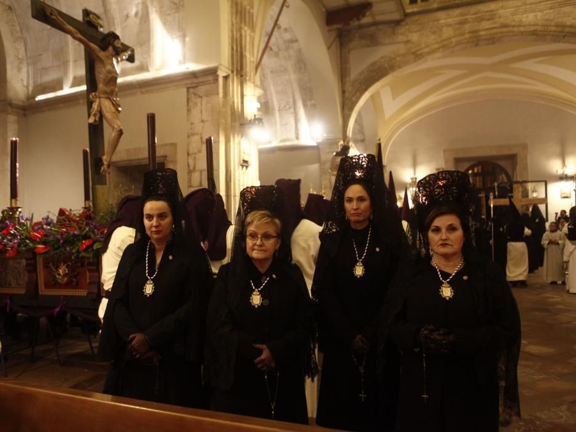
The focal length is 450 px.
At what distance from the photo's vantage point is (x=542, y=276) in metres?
11.6

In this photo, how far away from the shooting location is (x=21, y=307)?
4037 mm

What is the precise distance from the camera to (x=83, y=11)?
4.60 metres

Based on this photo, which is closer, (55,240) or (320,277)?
(320,277)

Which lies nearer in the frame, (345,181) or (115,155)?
(345,181)

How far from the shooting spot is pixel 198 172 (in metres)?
6.98

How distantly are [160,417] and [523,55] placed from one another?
15114mm

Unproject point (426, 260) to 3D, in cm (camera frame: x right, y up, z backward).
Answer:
(66, -21, -213)

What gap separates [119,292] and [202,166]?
4.72 m

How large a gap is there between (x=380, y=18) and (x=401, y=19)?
0.53 metres

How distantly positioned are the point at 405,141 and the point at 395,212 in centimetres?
1559

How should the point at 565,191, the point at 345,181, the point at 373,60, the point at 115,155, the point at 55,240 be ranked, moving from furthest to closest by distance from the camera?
the point at 565,191 > the point at 373,60 > the point at 115,155 > the point at 55,240 > the point at 345,181

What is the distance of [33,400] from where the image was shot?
1.46 metres

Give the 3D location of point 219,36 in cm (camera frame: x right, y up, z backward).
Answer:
(-102, 268, -672)

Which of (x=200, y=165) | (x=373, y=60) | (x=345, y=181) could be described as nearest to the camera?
(x=345, y=181)

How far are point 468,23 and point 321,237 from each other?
410 inches

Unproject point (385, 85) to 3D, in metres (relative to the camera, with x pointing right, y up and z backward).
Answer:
(3.16, 4.23, -14.59)

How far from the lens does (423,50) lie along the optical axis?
37.3 ft

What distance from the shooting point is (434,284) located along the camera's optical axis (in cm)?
204

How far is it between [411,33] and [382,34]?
2.45 ft

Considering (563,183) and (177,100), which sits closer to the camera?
(177,100)

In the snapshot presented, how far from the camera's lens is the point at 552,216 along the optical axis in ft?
52.7

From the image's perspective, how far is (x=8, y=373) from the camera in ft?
12.9
